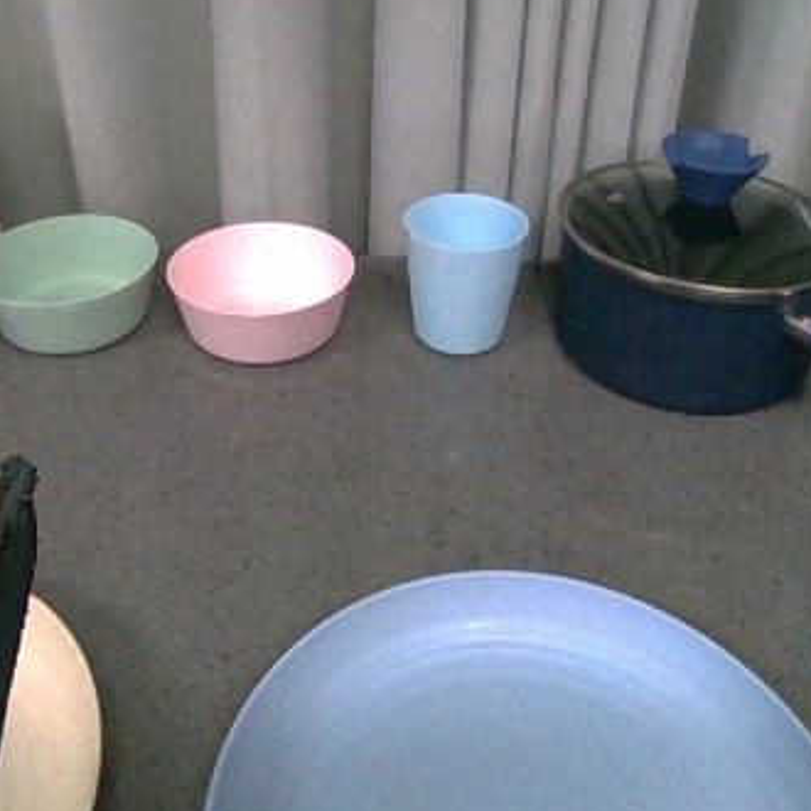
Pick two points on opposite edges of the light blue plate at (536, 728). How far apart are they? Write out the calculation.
Actual size ≈ 20.7 cm
Edges: (237, 717), (797, 717)
Apparent size = 797 - 237 = 560 px
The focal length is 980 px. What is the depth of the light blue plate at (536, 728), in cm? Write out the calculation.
Distance from the camera = focal length × actual size / apparent size = 980 × 20.7 / 560 = 36.2 cm
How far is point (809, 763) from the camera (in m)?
0.35
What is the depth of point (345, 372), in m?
0.58
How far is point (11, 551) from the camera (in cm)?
9.2
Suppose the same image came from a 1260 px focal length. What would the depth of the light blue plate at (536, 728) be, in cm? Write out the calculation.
Distance from the camera = focal length × actual size / apparent size = 1260 × 20.7 / 560 = 46.6 cm
